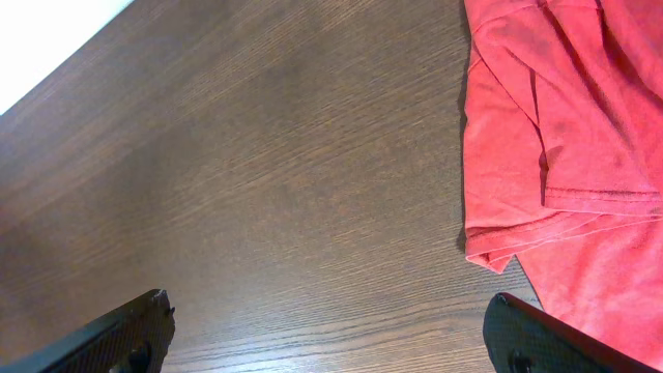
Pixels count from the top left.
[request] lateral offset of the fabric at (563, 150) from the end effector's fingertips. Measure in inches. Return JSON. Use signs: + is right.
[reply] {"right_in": 6.3}
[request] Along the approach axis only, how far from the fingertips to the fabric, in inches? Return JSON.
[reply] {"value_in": 5.8}
